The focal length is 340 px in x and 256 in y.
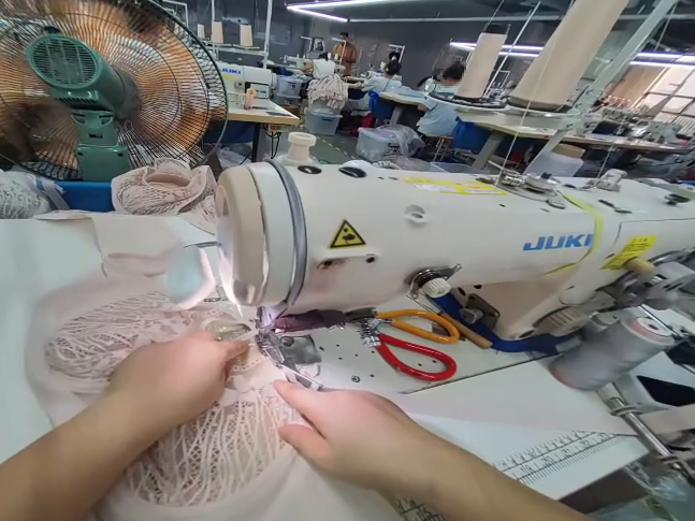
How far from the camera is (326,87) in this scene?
12.427ft

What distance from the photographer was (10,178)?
0.49m

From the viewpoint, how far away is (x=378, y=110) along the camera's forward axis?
144.04 inches

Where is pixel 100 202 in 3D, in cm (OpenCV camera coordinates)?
(-48.0, -15.0, 60.1)

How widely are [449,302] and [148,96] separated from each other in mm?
779

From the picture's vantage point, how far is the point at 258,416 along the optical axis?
0.27 m

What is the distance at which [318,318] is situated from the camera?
232mm

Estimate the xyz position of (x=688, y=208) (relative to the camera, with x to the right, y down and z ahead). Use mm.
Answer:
(308, -65, 340)

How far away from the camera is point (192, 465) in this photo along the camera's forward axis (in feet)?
0.75

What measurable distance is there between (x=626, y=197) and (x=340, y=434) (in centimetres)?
34.9

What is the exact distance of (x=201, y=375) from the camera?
238 millimetres

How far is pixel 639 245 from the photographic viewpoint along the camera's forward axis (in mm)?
306

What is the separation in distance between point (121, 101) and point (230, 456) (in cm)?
75.9

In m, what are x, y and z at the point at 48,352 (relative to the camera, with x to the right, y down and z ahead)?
(-0.253, 0.103, 0.266)

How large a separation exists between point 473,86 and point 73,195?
708 mm

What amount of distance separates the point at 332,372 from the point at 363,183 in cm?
25.0

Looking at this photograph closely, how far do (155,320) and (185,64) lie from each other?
30.04 inches

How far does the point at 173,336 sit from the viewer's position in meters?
0.30
